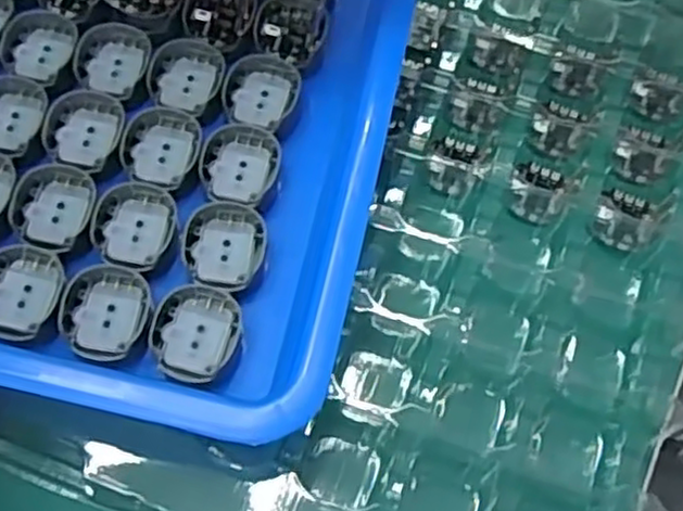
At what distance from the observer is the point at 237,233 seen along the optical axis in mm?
242

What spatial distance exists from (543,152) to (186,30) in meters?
0.140

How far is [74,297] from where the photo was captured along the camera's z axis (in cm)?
22.7

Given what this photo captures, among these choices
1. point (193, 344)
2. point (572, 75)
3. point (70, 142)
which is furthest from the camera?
point (572, 75)

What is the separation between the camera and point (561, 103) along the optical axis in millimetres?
314

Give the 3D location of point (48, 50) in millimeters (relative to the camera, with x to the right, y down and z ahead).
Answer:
(-102, -71, 267)

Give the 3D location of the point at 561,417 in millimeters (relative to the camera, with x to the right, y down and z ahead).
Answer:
(71, 52, 254)

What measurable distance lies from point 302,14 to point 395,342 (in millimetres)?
121

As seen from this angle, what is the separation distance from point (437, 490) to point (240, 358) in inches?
2.93

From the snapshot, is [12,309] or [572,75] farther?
[572,75]

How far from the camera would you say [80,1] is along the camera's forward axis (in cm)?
27.6

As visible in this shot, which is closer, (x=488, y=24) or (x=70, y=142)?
(x=70, y=142)

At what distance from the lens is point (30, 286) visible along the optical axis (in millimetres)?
227

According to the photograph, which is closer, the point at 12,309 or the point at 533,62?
the point at 12,309

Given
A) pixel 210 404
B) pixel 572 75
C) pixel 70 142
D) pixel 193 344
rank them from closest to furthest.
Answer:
pixel 210 404 < pixel 193 344 < pixel 70 142 < pixel 572 75

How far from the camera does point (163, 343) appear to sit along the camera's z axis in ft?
0.727

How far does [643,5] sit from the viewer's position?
13.15 inches

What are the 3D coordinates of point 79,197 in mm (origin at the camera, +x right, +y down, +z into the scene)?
(-83, -18, 242)

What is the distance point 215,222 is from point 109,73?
71 mm

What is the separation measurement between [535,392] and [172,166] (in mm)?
140

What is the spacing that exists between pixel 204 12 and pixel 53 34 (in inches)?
2.11

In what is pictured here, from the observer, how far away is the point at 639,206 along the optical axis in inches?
11.54

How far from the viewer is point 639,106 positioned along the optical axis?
0.312 metres
